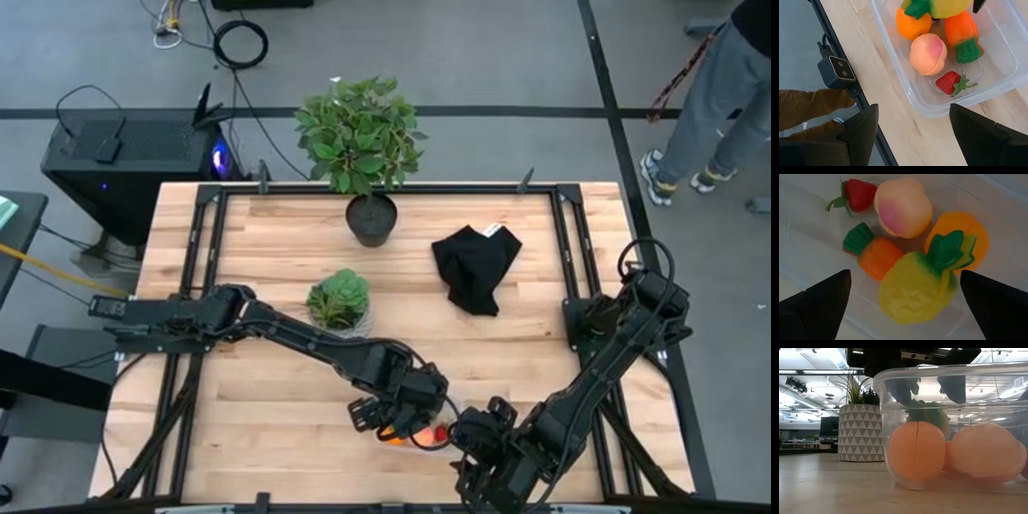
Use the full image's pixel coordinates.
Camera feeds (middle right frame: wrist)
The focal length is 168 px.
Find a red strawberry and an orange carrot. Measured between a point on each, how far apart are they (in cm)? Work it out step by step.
Red strawberry: pixel (860, 195), depth ≈ 15.5 cm
Orange carrot: pixel (880, 255), depth ≈ 14.6 cm
Difference in the image plane ≈ 5.9 cm
Depth difference = 15.5 - 14.6 = 0.9 cm
Total distance = √(difference in the image plane² + depth difference²) = √(5.9² + 0.9²) = 6.0 cm
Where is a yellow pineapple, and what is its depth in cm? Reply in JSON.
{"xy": [914, 292], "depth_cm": 10.8}
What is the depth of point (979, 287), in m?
0.087
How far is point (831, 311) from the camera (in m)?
0.079
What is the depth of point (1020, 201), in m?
0.156
